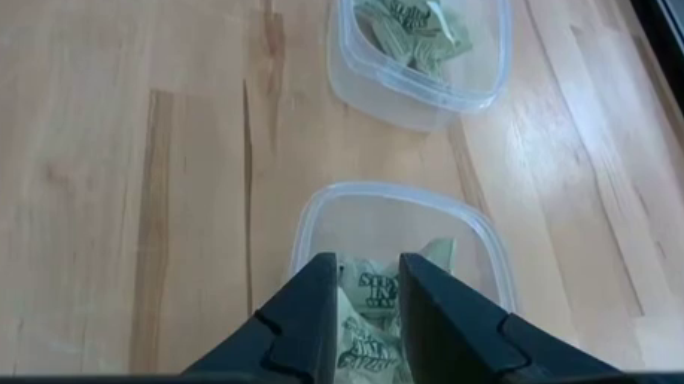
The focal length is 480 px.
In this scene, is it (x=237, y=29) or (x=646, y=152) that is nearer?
(x=237, y=29)

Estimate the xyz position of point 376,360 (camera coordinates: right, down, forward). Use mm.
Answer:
(13, 62, 179)

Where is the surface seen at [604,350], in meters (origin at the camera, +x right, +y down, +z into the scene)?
(0.138, 0.084, 0.256)

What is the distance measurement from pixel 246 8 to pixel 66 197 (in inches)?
5.48

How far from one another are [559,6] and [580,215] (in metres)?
0.193

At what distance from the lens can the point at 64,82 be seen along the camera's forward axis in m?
0.205

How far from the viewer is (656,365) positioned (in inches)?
10.46

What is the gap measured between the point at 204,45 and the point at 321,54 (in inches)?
2.49

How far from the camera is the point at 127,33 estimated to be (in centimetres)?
22.7

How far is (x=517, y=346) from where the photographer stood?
0.065 meters

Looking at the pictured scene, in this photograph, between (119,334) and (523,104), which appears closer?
(119,334)

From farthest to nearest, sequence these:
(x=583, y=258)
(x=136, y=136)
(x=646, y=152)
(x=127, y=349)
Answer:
(x=646, y=152)
(x=583, y=258)
(x=136, y=136)
(x=127, y=349)

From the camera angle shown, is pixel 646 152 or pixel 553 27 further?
pixel 553 27

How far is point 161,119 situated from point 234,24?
7.2cm

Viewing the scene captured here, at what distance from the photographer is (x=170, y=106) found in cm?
21.9

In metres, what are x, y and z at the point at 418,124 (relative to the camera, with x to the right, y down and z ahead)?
(0.042, -0.038, 0.273)

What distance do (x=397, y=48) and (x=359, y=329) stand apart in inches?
6.88

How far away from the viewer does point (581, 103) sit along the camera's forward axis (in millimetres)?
346

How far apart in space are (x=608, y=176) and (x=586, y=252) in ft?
0.226

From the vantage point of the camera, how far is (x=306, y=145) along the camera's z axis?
24.0 cm

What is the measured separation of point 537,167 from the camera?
0.979 ft

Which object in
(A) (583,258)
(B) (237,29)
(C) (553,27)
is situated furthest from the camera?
(C) (553,27)

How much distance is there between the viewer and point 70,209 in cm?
18.4
